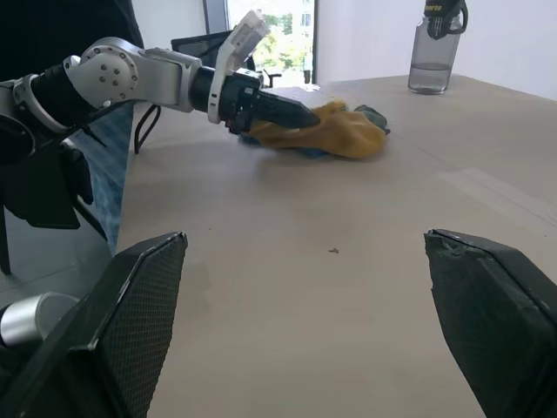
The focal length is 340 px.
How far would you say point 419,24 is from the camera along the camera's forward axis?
0.660m

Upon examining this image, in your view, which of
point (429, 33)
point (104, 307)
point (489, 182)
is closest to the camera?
point (104, 307)

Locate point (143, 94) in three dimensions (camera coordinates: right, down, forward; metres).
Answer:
(-0.143, -0.126, 0.375)

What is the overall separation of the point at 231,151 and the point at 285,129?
84mm

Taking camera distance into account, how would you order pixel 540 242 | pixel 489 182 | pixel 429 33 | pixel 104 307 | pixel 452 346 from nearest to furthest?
pixel 104 307 → pixel 452 346 → pixel 540 242 → pixel 489 182 → pixel 429 33

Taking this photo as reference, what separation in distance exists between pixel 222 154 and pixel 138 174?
0.356 ft

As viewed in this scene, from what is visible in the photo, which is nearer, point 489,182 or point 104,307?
point 104,307

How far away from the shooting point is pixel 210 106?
1.251 ft

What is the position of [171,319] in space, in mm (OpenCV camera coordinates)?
(-26, 28, 87)

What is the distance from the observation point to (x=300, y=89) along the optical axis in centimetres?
74.7

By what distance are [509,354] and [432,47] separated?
723 mm

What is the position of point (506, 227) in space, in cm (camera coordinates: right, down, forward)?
(20.5, 1.6, 30.1)

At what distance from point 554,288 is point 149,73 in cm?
38.8

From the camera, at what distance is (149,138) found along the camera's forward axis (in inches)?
20.44

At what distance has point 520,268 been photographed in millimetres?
68

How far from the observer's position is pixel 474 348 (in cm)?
7.3

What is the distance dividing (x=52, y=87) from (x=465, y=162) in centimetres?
47.6

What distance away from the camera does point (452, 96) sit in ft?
2.210

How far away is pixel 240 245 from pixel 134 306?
22.5 cm

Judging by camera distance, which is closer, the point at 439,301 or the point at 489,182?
the point at 439,301

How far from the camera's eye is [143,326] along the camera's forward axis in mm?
70

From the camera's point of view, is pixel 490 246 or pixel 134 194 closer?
pixel 490 246

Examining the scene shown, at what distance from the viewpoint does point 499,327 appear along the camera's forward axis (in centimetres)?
6.6
